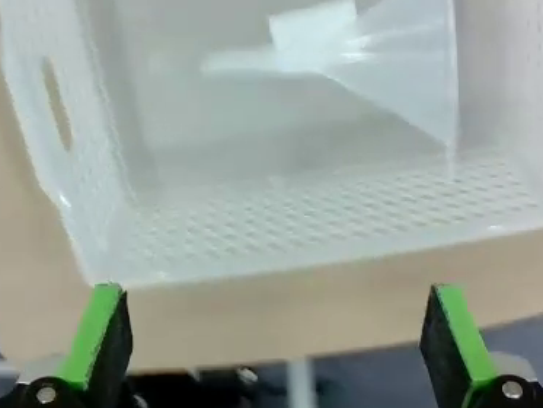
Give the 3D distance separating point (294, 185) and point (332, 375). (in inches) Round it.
My estimate is 57 in.
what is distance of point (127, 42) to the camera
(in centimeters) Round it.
Depth: 29 cm.
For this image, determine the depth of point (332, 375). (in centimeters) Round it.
About 165 cm.
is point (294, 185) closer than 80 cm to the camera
Yes
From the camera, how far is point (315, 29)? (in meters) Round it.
Looks like 0.30 m.
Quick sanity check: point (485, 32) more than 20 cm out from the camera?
Yes
